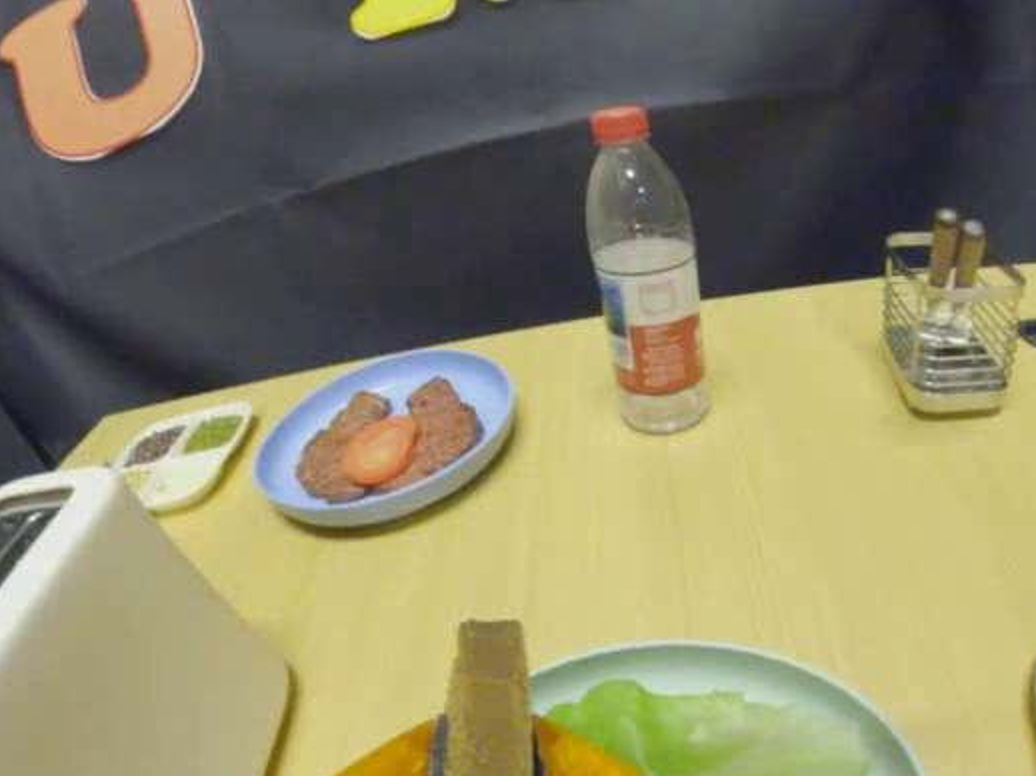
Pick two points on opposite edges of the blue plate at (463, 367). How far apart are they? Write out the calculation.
Physical span ≈ 20.9 cm
Edges: (259, 487), (512, 393)
Span in pixels = √((512 − 259)² + (487 − 393)²) = 270 px
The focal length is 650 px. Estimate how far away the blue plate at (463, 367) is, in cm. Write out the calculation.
Distance = focal length × physical span / span in pixels = 650 × 20.9 / 270 = 50.3 cm
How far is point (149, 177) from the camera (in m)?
0.642
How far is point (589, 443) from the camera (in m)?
0.442
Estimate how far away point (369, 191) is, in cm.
66.4
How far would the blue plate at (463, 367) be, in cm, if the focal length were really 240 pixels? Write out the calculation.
Distance = focal length × physical span / span in pixels = 240 × 20.9 / 270 = 18.6 cm
